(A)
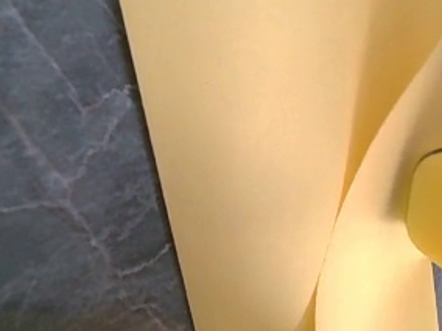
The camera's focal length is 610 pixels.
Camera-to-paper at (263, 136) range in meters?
Approx. 0.087 metres.
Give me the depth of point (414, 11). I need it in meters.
Approx. 0.110 metres.
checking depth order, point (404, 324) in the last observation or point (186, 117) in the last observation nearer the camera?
Point (186, 117) in the last observation.
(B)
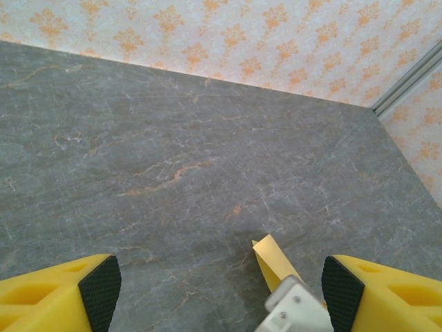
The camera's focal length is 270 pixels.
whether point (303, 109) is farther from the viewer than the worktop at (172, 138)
Yes.
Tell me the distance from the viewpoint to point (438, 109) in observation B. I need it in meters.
Approx. 0.736 metres.
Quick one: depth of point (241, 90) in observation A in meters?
Approx. 0.085 metres.
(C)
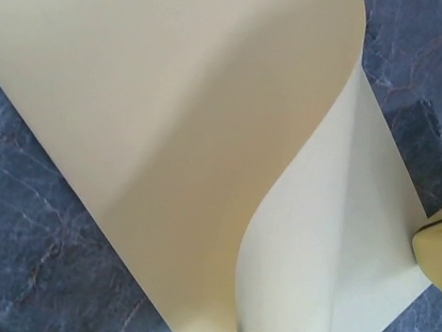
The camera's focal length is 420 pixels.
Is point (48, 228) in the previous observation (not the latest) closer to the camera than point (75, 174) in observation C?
No.
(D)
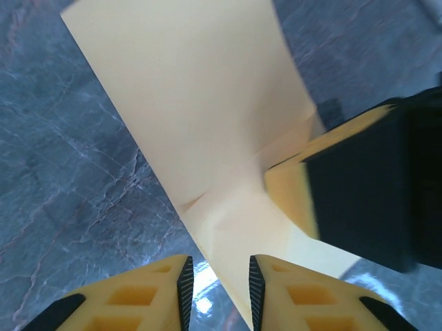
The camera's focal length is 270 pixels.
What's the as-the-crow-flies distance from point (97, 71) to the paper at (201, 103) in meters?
Approx. 0.049 metres.
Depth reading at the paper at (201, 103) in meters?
Approx. 0.134 metres.
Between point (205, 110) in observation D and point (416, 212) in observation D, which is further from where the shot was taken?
Point (205, 110) in observation D.
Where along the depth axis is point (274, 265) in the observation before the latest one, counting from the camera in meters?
Approx. 0.125 metres.
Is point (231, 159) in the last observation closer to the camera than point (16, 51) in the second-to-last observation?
No.
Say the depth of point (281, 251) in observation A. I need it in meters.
Approx. 0.091 metres.
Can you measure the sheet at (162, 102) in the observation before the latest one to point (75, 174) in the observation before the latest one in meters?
Approx. 0.029 metres.
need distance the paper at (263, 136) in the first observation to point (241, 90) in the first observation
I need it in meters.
Approx. 0.007 metres.
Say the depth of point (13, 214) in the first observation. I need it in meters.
Approx. 0.068 metres.
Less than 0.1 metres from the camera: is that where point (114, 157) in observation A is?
Yes.
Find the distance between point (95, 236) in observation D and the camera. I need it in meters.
Approx. 0.124 metres.
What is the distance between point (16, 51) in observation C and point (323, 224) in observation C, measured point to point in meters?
Approx. 0.096 metres.
